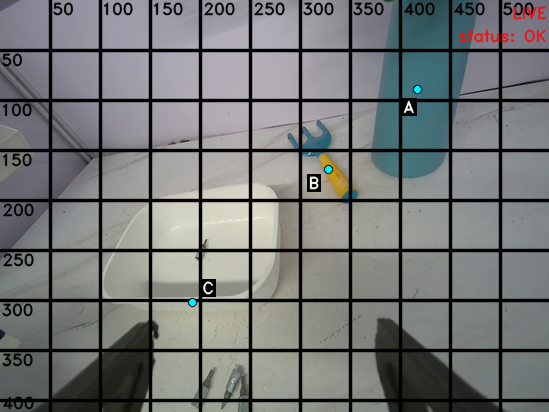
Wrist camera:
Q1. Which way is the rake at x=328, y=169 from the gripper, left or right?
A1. right

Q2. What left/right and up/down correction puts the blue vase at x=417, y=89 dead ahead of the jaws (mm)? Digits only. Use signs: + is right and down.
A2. [+175, -77]

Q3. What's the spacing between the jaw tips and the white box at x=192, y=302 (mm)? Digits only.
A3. 178

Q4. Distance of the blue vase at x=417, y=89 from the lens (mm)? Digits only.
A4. 262

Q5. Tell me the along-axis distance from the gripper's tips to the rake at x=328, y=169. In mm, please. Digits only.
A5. 298

